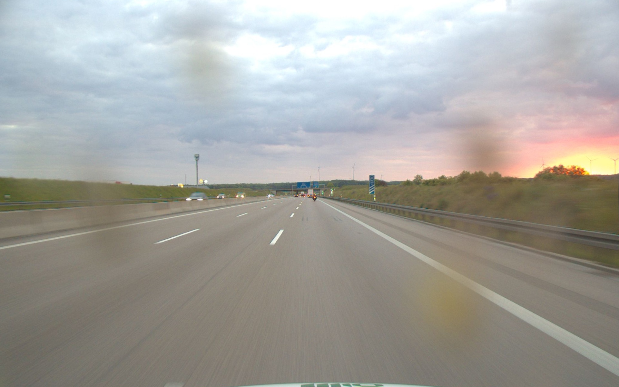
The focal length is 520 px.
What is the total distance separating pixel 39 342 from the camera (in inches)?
207

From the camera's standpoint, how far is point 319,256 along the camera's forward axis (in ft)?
40.9

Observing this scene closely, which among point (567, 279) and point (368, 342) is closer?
point (368, 342)

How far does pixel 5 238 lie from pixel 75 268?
24.3 feet

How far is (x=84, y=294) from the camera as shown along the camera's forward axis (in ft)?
25.3

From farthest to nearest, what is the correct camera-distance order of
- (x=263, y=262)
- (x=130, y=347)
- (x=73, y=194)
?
(x=73, y=194) > (x=263, y=262) > (x=130, y=347)

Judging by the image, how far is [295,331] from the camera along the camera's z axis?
577cm

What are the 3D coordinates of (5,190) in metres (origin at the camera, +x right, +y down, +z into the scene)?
(-33.69, 0.05, 56.78)

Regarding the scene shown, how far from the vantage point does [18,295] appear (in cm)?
758

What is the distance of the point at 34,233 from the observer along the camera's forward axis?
1774cm

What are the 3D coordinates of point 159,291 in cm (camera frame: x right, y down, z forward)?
(-237, 148, 795)

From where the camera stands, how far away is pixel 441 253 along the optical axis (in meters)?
13.1

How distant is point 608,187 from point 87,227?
20.2m

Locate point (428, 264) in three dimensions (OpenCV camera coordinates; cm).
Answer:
(240, 149, 1099)

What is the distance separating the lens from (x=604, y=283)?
8736mm

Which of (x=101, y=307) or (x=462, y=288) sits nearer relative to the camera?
(x=101, y=307)

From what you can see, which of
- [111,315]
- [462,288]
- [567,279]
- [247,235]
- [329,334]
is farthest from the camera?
[247,235]

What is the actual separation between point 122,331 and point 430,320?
3.48m

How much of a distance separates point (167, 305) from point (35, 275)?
4.01m

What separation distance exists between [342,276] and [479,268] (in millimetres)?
3020

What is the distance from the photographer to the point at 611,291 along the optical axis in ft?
26.6

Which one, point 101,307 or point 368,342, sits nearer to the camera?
point 368,342

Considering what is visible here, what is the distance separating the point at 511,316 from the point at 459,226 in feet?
53.4
